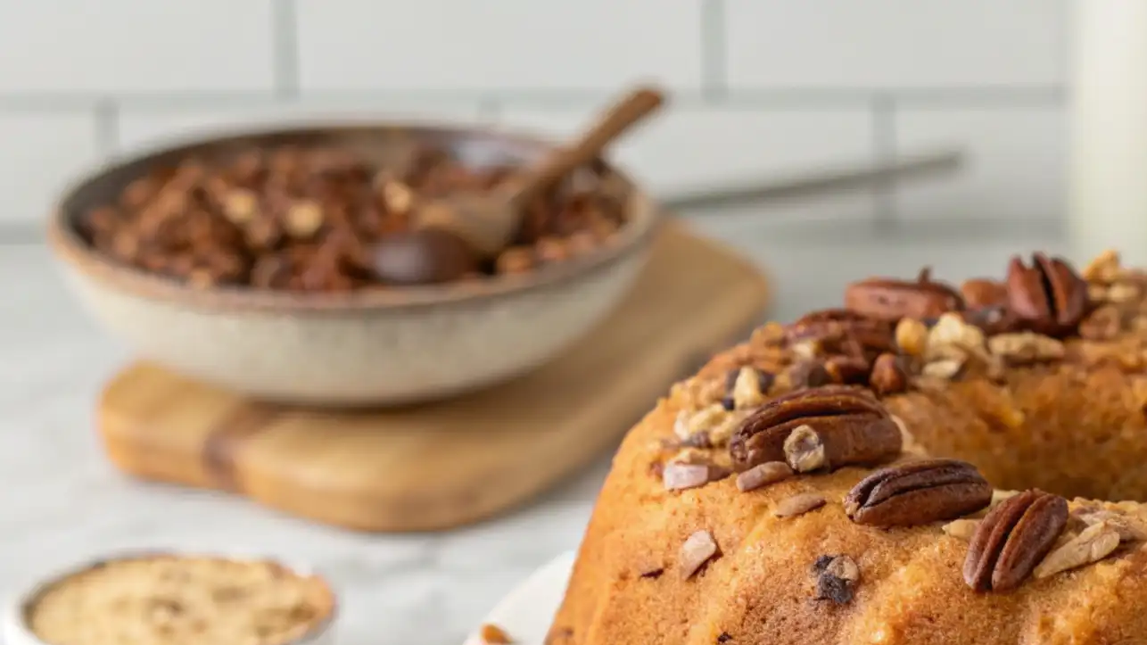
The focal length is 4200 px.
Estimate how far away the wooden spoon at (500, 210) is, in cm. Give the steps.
Edge pixels: (370, 271), (664, 103)
Physical size across the line of sight ≈ 9.3 cm
Apparent size = √((664 - 370)² + (271 - 103)²) = 339 px
Depth = focal length × physical size / apparent size = 4200 × 9.3 / 339 = 115.2 cm
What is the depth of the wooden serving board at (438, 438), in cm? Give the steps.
Edge pixels: (116, 464), (772, 295)
Physical size across the line of sight ≈ 18.4 cm
Apparent size = √((772 - 116)² + (464 - 295)²) = 677 px
Depth = focal length × physical size / apparent size = 4200 × 18.4 / 677 = 114.2 cm
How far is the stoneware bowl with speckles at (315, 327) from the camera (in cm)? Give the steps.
Edge pixels: (53, 255), (650, 255)
Physical size across the line of sight ≈ 15.7 cm
Apparent size = 650 - 53 = 597 px
Depth = focal length × physical size / apparent size = 4200 × 15.7 / 597 = 110.5 cm
